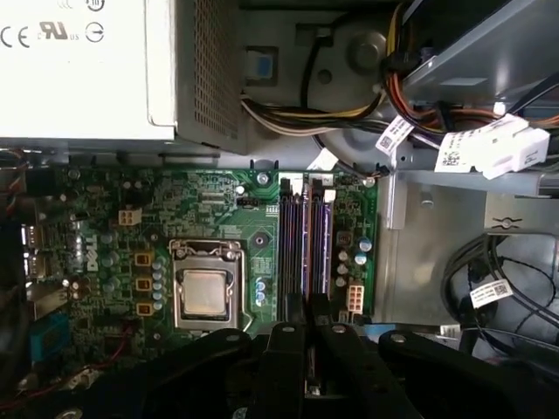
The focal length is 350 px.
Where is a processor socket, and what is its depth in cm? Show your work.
Pixel: (208, 266)
Edge pixels: (174, 285), (243, 285)
Span in the image = 243 − 174 = 69 px
Actual span ≈ 4.9 cm
Distance from the camera = focal length × actual span ÷ span in the image = 350 × 4.9 ÷ 69 = 24.9 cm
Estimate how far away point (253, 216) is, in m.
0.241
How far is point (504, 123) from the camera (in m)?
0.119
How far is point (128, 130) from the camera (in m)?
0.094
